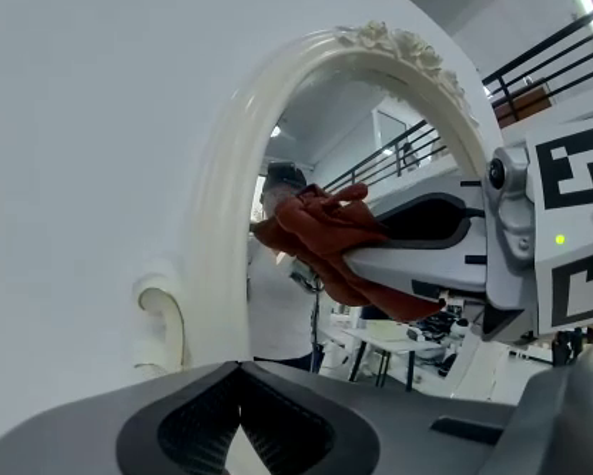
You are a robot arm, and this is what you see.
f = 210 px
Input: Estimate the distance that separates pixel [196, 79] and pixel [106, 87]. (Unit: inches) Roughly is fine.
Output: Around 4 inches, point to point.
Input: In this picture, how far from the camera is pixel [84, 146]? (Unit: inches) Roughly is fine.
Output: It's about 5 inches away.
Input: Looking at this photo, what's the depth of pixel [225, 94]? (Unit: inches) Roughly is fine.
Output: Depth: 7 inches.
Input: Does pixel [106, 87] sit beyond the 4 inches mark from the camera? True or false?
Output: True
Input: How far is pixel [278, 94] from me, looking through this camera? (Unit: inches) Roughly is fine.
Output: Depth: 7 inches.
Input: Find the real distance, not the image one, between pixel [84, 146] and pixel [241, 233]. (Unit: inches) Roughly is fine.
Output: Estimated: 6 inches.
